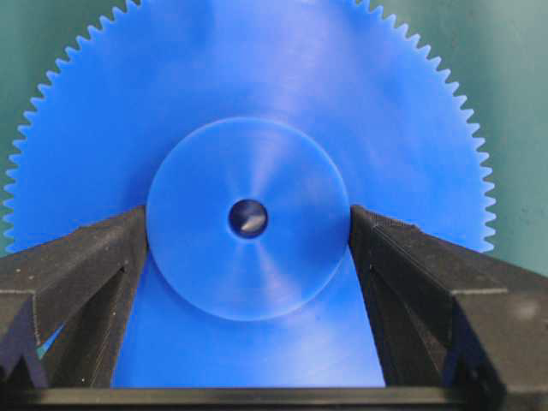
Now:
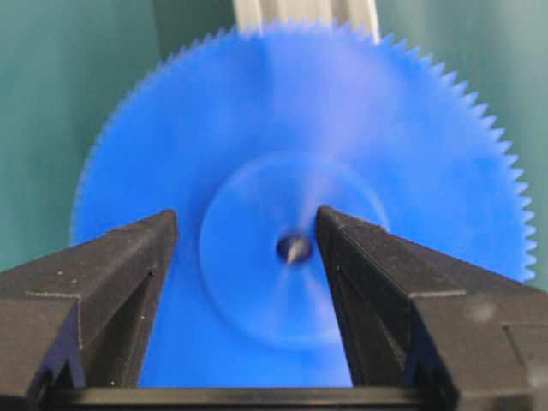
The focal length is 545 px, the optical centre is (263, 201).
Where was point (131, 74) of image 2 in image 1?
[66, 37]
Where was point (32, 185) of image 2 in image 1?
out of view
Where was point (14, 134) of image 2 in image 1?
out of view
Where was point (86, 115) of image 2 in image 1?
[18, 81]
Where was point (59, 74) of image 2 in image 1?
out of view
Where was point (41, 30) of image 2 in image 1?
out of view
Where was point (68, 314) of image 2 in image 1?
on the gripper
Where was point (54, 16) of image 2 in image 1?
out of view
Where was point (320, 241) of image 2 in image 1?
moved
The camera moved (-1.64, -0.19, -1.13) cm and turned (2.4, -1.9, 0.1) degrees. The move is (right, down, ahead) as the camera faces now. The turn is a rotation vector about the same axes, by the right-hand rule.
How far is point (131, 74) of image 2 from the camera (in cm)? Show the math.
Same point in image 1: (66, 37)
Lens distortion: small
Without the rotation = (66, 37) rotated by (-2.4, 1.9, -0.1) degrees = (88, 64)
Parallax in x = 88 − 131 = -43 px
Pixels from centre = 88 − 263 = -175 px
Depth = (focal length × move right − pixels from centre × move ahead) / parallax = (545 × (-1.64) − (-175) × (-1.13)) / (-43) = (-893.8 − 197.75) / (-43) = -1091.55 / (-43) = 25.4 cm
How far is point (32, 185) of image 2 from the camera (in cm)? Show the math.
Same point in image 1: out of view, so can't triangulate
Depth by eye ≈ 26.2 cm
